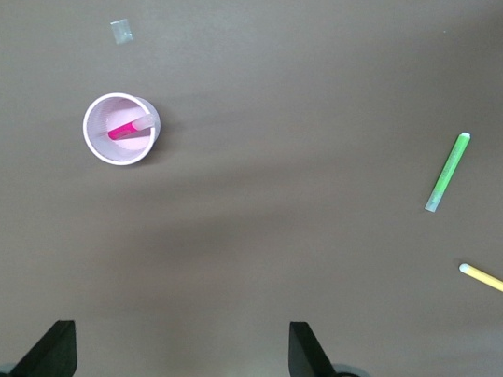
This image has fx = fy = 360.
Prompt: In gripper terms, how much left/right and up/down until the tool tip points at the pink marker at 143,122? Reply in plain English.
Response: For a straight-on approach to the pink marker at 143,122, shift the end effector 7.0 cm left and 12.2 cm up.

Prompt: How much further along its pointing direction must the tool tip go to reach the level of the pink marker at 143,122? Reply in plain English.
Response: The gripper's remaining advance to be level with the pink marker at 143,122 is 29.6 cm.

